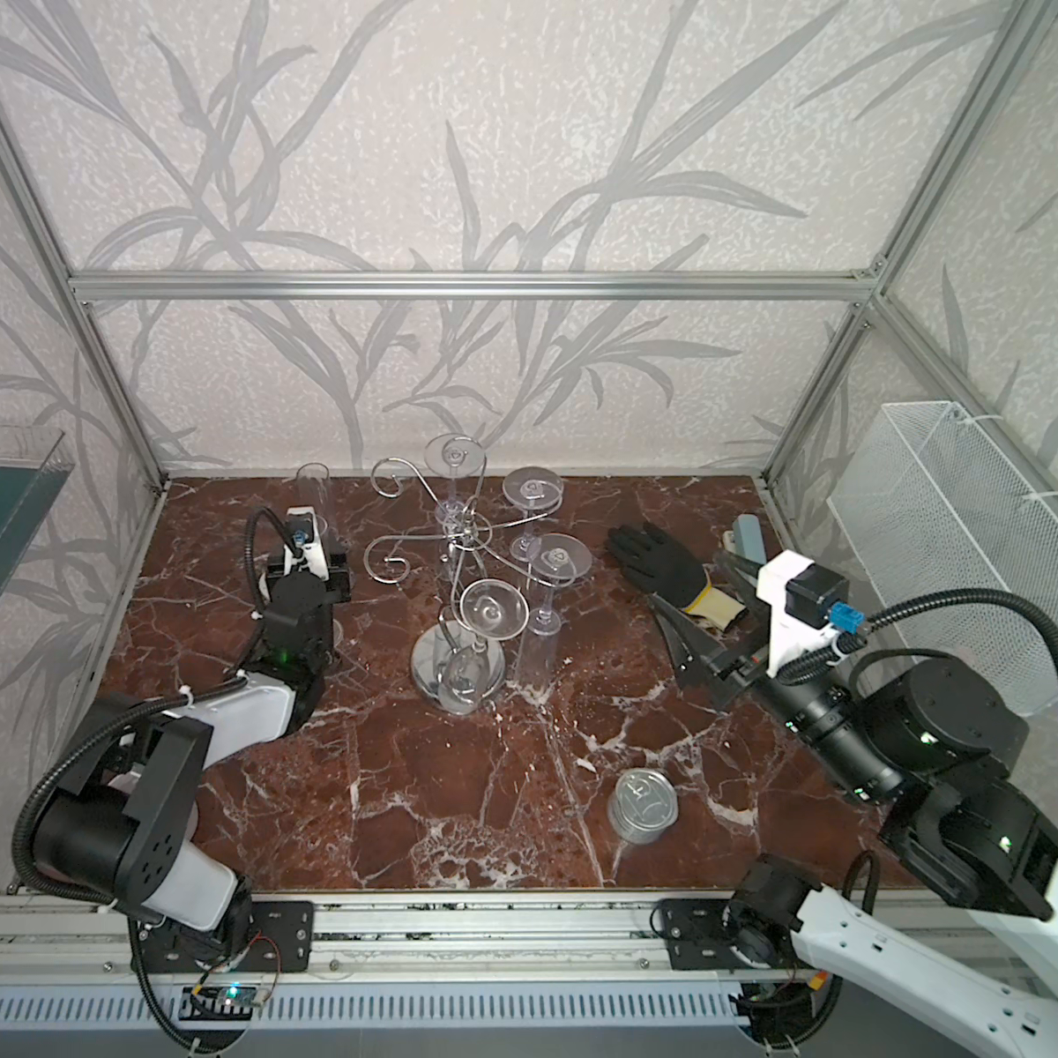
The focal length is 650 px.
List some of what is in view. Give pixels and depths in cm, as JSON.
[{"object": "clear flute glass", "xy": [532, 487], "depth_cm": 77.1}, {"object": "clear flute glass", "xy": [456, 457], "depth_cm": 76.8}, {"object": "aluminium frame crossbar", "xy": [79, 288], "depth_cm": 96.1}]
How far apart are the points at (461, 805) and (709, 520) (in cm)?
67.5
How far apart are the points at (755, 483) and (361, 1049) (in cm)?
108.9
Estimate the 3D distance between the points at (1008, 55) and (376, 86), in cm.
72.5
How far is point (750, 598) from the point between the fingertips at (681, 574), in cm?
6.5
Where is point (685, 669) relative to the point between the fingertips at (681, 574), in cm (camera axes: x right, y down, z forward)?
-0.9, 7.5, -3.4
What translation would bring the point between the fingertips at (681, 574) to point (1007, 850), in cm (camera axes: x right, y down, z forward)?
15.4, 16.7, -14.5
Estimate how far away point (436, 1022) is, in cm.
70.6
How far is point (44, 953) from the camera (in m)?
0.755
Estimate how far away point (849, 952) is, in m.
0.595
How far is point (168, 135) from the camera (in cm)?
82.6
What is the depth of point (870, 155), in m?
0.854
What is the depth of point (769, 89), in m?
0.801
